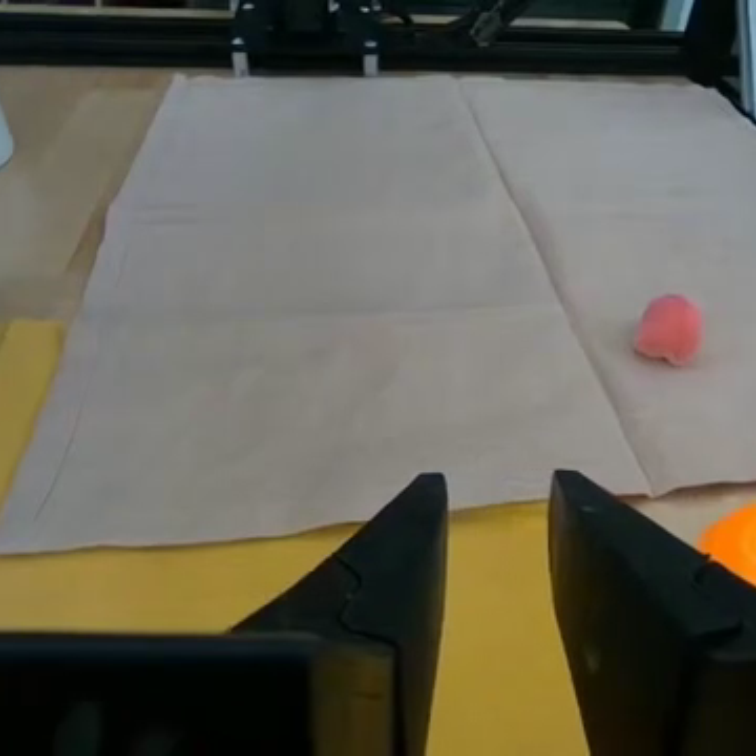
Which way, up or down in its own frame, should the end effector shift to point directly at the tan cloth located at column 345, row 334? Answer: It's down in the gripper's frame.
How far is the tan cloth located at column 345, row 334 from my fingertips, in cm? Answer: 21 cm away.
